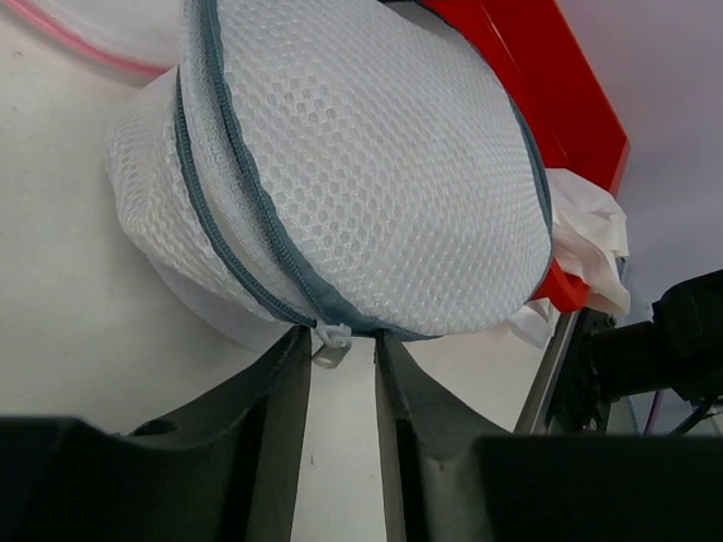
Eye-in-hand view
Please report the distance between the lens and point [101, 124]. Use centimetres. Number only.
21.2
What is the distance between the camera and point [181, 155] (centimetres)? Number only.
13.3
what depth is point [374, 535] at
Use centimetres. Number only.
24.0
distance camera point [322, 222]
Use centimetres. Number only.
13.3
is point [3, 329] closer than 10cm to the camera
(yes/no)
No
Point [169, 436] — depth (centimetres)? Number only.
6.7
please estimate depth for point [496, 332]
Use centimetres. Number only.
39.0
